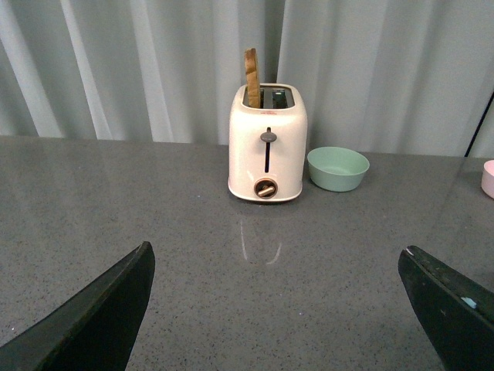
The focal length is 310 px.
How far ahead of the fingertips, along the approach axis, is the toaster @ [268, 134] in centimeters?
About 36.1 cm
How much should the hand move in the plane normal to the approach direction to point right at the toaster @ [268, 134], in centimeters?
Right 2.4 cm / down 8.9 cm
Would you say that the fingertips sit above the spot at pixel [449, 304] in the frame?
Yes
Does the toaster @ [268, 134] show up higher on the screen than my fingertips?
Yes
